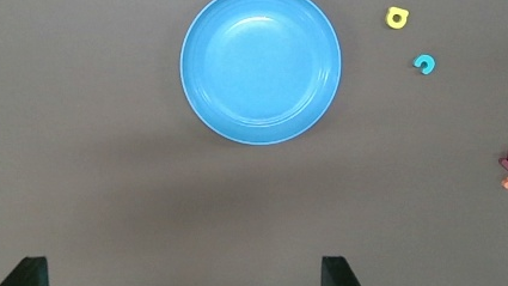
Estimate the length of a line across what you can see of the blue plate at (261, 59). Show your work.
Physical size ≈ 19.6 cm
Opposite edges: (181, 64), (340, 64)
Size in the image = 340 − 181 = 159 px
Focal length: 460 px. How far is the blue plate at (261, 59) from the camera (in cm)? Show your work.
Depth = focal length × physical size ÷ size in the image = 460 × 19.6 ÷ 159 = 56.7 cm
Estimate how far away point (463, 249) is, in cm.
63.3
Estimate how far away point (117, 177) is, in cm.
61.5
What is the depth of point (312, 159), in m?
0.612
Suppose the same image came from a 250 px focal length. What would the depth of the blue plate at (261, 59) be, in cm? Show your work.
Depth = focal length × physical size ÷ size in the image = 250 × 19.6 ÷ 159 = 30.8 cm
